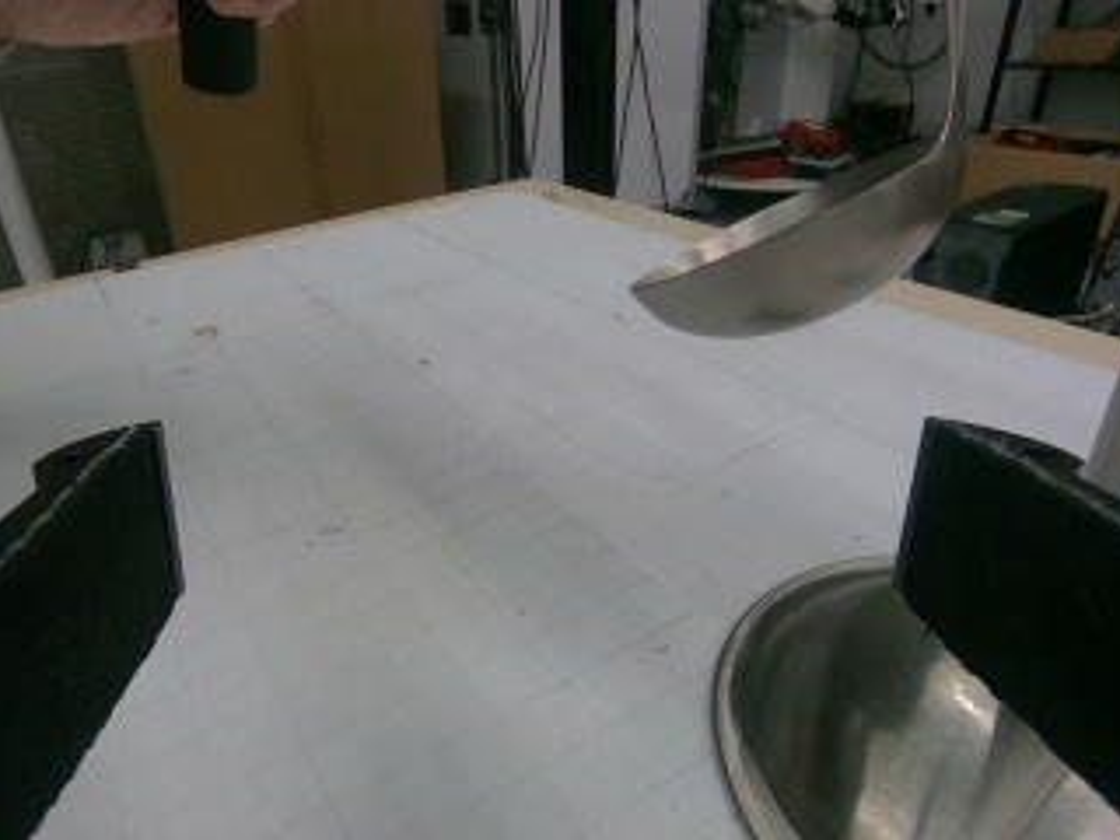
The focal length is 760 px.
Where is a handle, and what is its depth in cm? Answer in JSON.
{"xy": [222, 40], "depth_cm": 22.9}
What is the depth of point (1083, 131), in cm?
231.3
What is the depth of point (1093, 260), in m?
1.495
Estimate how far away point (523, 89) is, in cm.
162.2
